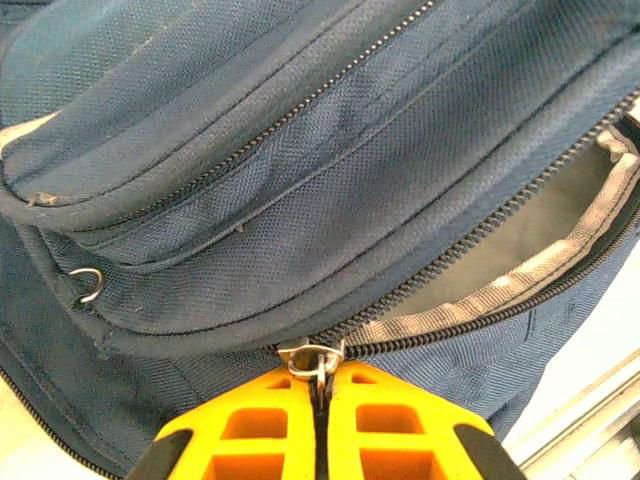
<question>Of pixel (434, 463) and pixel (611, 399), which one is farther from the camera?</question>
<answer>pixel (611, 399)</answer>
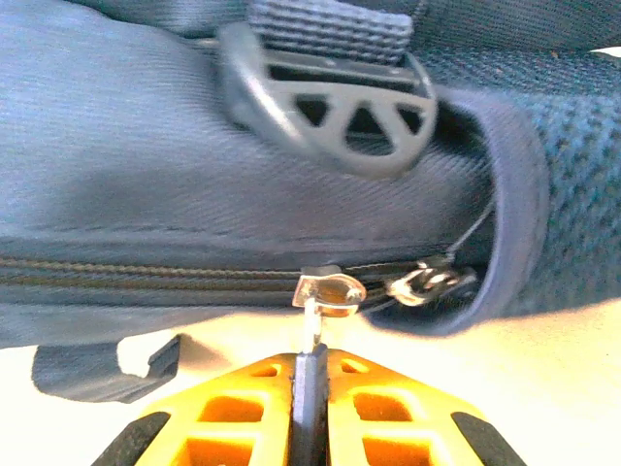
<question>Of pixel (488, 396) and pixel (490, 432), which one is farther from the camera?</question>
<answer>pixel (488, 396)</answer>
